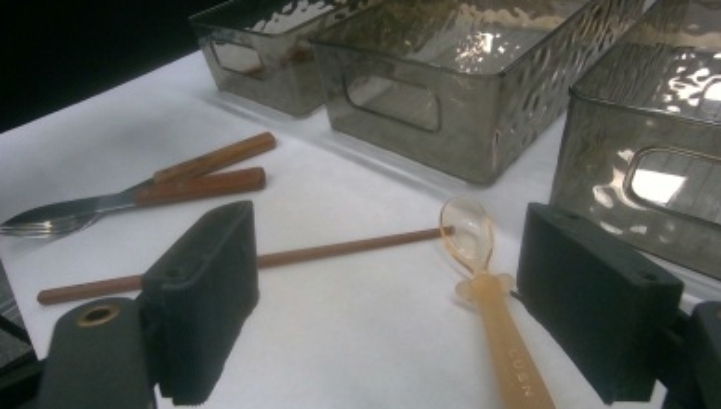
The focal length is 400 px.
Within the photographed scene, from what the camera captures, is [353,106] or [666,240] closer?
[666,240]

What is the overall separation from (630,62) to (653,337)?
238 millimetres

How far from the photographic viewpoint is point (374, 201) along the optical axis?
26.6 centimetres

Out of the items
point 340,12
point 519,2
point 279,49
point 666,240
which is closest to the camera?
point 666,240

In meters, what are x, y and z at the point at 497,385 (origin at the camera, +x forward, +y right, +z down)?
(0.171, 0.057, 0.076)

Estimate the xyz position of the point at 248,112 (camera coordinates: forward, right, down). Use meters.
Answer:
(0.388, -0.109, -0.090)

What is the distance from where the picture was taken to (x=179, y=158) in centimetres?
34.4

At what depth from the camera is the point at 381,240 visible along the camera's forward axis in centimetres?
23.8

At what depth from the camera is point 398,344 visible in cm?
19.1

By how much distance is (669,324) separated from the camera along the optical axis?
0.070m

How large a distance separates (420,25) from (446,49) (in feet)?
0.140

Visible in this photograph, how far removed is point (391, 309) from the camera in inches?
8.07

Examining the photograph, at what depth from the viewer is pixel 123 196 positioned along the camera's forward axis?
0.299 m

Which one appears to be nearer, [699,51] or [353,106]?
[353,106]

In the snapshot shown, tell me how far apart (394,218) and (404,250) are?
0.027m

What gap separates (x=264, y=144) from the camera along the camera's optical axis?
327 millimetres

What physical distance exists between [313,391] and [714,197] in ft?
0.612

